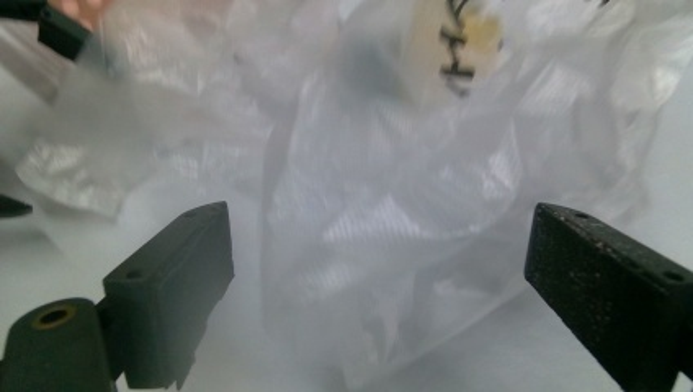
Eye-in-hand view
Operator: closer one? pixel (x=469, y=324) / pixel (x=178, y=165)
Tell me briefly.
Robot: Pixel (x=469, y=324) is the nearer one.
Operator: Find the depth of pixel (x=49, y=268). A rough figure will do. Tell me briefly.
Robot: I'd say 184mm.
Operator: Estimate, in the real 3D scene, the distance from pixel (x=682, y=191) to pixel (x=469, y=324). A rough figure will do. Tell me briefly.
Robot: I get 147mm.
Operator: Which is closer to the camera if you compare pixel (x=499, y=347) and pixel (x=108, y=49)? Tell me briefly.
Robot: The nearer one is pixel (x=499, y=347).
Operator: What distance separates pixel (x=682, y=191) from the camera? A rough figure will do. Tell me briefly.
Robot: The depth is 196mm.
